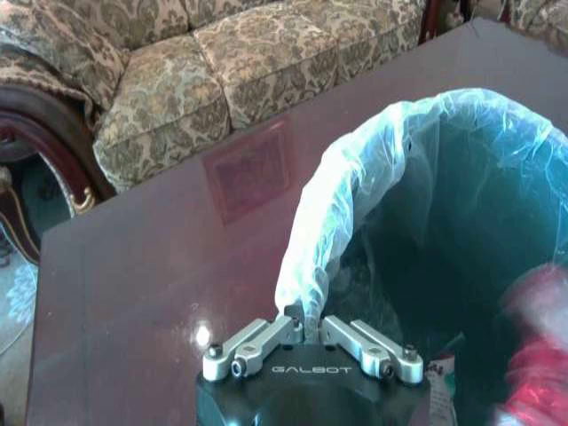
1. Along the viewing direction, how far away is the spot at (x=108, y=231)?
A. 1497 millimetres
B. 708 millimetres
B
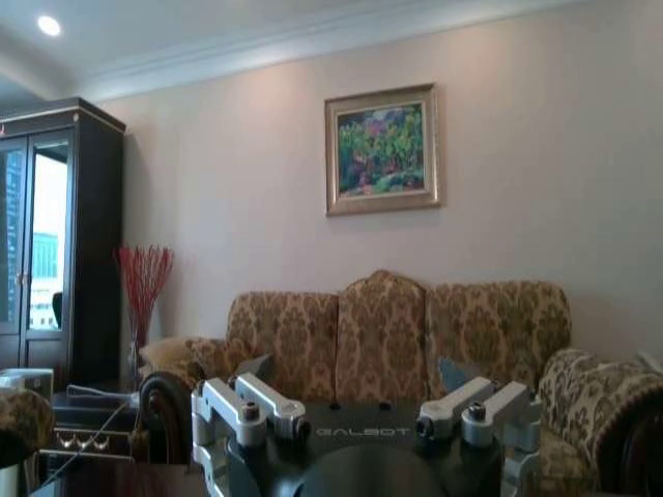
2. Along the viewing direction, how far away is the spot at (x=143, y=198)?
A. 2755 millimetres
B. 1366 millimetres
A
